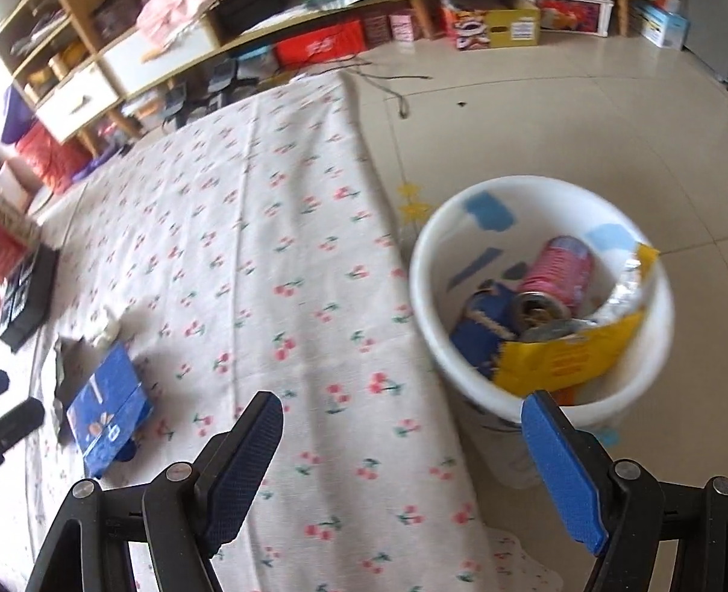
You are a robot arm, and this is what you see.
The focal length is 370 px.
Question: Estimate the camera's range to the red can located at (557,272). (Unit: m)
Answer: 0.249 m.

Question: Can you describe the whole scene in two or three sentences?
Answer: A table covered with a cherry-patterned cloth stands beside a white bin holding a can and crumpled packaging. A crumpled blue package lies on the cloth, and two dark gripper fingers reach in from the bottom of the view. Behind them are a tiled floor, a wooden shelf unit and several colourful boxes.

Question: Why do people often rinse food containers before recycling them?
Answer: Rinsing removes leftover food that could cause smells, attract pests or contaminate other recyclables.

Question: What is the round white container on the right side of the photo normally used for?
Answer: It is normally used for collecting rubbish.

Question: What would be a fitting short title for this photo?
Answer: Robot Gripper Tidying Up a Table

